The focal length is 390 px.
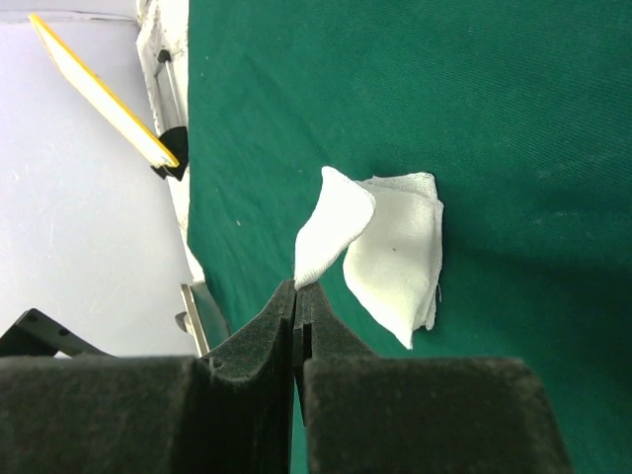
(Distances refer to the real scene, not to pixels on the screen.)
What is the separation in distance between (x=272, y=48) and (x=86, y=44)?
67.8 cm

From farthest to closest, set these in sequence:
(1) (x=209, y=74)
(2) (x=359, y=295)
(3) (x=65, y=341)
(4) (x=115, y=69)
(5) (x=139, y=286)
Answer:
1. (5) (x=139, y=286)
2. (4) (x=115, y=69)
3. (3) (x=65, y=341)
4. (1) (x=209, y=74)
5. (2) (x=359, y=295)

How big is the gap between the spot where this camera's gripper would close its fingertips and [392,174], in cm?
6.1

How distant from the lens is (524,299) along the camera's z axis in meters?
0.122

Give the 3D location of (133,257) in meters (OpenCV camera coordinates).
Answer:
(-0.400, 0.040, 0.842)

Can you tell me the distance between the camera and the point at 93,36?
2.359 ft

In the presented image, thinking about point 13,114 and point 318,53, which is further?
point 13,114

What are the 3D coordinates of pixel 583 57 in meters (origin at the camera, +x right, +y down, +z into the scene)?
(0.062, -0.043, 0.090)

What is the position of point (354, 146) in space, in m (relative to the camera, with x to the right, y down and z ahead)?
(0.017, -0.043, 0.182)

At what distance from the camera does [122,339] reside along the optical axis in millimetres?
869

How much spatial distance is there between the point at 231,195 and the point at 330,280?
19.3 cm

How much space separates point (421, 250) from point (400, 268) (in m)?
0.014

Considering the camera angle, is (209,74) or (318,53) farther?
(209,74)

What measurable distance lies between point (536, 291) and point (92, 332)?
0.927 m

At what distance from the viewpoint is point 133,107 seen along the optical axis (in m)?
0.778

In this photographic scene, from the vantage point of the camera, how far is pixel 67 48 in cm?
42.3

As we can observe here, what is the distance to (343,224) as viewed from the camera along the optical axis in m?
0.139

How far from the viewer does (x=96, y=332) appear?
2.755 ft

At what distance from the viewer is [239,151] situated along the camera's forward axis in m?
0.338

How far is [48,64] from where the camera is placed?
0.697m

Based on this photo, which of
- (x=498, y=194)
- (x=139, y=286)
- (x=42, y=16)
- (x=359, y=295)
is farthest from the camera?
(x=139, y=286)

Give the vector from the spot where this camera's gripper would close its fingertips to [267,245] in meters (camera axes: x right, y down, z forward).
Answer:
(-0.037, -0.013, 0.186)

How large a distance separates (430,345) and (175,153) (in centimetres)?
45.7

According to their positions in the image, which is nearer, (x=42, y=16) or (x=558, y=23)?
(x=558, y=23)

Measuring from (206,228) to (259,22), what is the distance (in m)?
0.339

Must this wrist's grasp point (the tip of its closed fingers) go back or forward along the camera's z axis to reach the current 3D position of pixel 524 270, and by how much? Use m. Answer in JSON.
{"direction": "back", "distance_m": 0.030}

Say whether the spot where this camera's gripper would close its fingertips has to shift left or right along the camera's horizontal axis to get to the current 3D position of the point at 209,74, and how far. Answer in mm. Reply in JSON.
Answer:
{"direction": "left", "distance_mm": 86}
